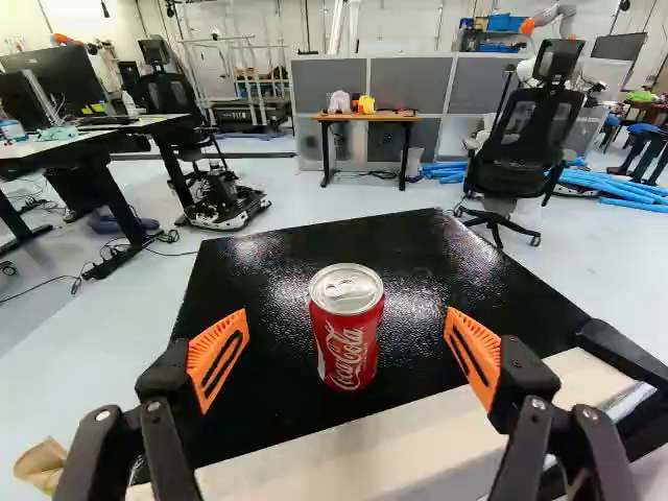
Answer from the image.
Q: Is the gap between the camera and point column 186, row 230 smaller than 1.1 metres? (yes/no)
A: no
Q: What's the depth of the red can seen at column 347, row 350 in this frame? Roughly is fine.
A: about 0.2 metres
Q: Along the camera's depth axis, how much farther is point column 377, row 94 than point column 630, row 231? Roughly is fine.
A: about 0.7 metres
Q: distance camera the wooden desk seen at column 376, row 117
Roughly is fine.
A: about 2.3 metres
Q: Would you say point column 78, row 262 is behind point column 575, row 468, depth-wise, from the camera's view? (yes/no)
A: yes
